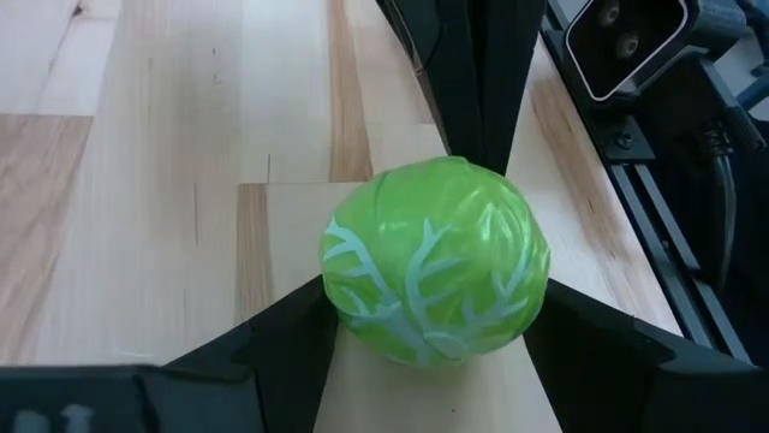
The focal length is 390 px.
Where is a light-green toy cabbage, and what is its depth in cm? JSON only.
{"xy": [435, 279], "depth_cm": 7.5}
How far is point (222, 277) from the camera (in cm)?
11.1
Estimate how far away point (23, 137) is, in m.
0.12
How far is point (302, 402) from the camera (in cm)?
7.7
